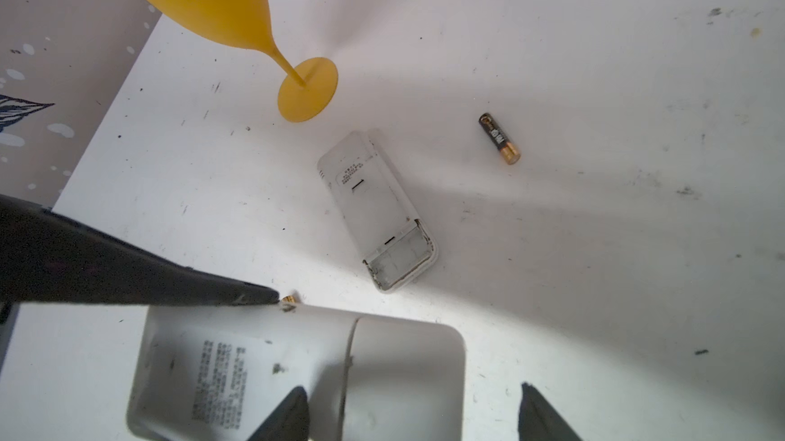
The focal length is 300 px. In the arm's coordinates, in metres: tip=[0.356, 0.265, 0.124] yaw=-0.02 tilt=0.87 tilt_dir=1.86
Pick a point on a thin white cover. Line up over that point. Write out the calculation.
Thin white cover: pixel (378, 211)
Going straight down, the gripper lands at: (413, 401)
Gap right in the picture ≈ -0.060 m
Gap up in the picture ≈ 0.107 m
Picture right, in the arm's axes = (cos(yaw), sin(yaw)) = (cos(-0.02), sin(-0.02)) = (1.000, -0.020)
Picture up, in the arm's axes = (-sin(yaw), cos(yaw)) = (0.020, 1.000)
Move = gap right × picture right + gap up × picture up = -0.060 × (1.000, -0.020) + 0.107 × (0.020, 1.000) = (-0.058, 0.108) m
Target = tip + move = (0.356, 0.265) + (-0.058, 0.108) = (0.298, 0.373) m
Length of the move = √((-0.058)² + 0.108²) = 0.123 m
Lined up already (within 0.02 m)? 0.123 ≥ 0.02, so no
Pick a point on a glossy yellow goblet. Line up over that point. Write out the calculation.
Glossy yellow goblet: pixel (308, 89)
Going straight down, the gripper lands at: (413, 401)
Gap right in the picture ≈ -0.152 m
Gap up in the picture ≈ 0.251 m
Picture right, in the arm's axes = (cos(yaw), sin(yaw)) = (cos(-0.02), sin(-0.02)) = (1.000, -0.020)
Picture up, in the arm's axes = (-sin(yaw), cos(yaw)) = (0.020, 1.000)
Move = gap right × picture right + gap up × picture up = -0.152 × (1.000, -0.020) + 0.251 × (0.020, 1.000) = (-0.147, 0.254) m
Target = tip + move = (0.356, 0.265) + (-0.147, 0.254) = (0.209, 0.519) m
Length of the move = √((-0.147)² + 0.254²) = 0.293 m
Lined up already (within 0.02 m)? 0.293 ≥ 0.02, so no
